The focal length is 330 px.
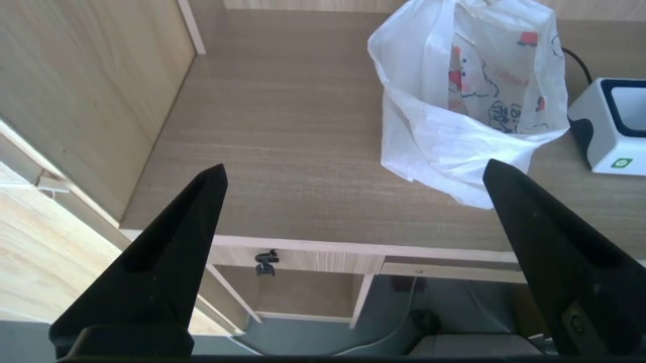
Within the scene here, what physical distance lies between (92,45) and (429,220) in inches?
15.16

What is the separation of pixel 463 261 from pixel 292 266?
8.96 inches

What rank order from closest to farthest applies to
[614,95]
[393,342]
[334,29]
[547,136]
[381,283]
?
[547,136] → [614,95] → [334,29] → [393,342] → [381,283]

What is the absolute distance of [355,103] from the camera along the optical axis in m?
0.479

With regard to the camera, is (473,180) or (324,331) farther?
(324,331)

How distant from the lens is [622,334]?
0.225 ft

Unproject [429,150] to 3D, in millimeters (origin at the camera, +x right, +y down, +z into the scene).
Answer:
(116, -41, 353)

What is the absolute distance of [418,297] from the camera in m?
0.997

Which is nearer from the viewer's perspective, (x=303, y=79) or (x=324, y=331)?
(x=303, y=79)

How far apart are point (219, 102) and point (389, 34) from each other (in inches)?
10.11

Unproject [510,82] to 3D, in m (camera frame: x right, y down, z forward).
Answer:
(0.281, -0.159, 0.489)

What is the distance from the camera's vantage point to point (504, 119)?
45.1cm

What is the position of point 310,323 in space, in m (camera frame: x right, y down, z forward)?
(-0.022, 0.379, 0.966)

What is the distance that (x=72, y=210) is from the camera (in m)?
0.320

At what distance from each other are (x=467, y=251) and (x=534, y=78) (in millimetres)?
242

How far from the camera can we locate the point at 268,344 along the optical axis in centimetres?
93.8

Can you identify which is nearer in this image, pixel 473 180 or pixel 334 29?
pixel 473 180

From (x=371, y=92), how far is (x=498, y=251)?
27.3 centimetres

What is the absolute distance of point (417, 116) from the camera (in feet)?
1.160

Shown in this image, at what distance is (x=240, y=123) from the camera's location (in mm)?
459

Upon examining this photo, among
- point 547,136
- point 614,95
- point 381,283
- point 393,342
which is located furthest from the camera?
point 381,283

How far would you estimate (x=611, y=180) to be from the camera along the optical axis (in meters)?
0.404

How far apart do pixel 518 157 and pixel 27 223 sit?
0.498m
